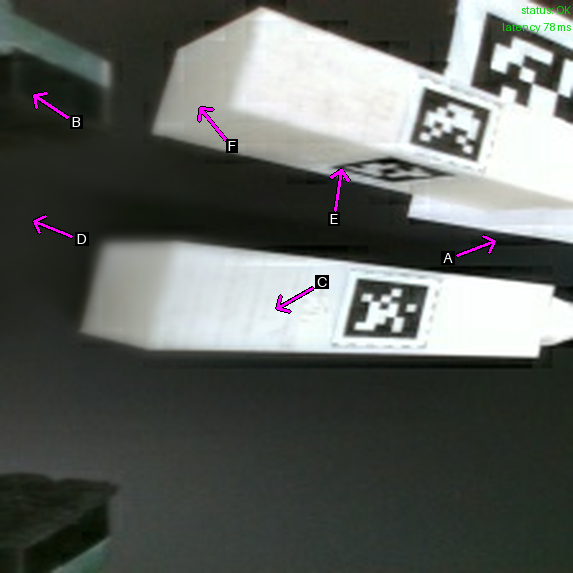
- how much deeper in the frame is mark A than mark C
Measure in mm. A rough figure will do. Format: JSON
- {"value_mm": 78}
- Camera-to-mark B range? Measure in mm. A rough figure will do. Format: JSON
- {"value_mm": 68}
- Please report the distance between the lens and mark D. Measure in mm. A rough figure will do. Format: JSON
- {"value_mm": 127}
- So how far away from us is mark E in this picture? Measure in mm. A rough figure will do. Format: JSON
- {"value_mm": 158}
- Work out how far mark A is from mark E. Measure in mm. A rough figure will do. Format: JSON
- {"value_mm": 68}
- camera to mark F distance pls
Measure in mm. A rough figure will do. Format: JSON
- {"value_mm": 123}
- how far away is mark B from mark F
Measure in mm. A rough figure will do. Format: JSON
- {"value_mm": 60}
